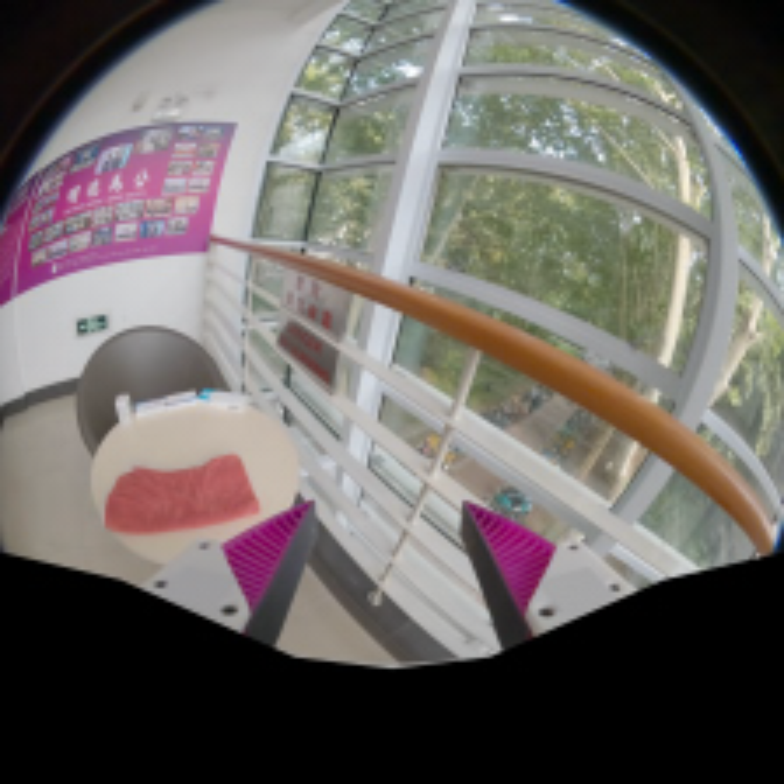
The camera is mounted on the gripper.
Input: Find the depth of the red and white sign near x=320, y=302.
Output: Approximately 33.1 inches
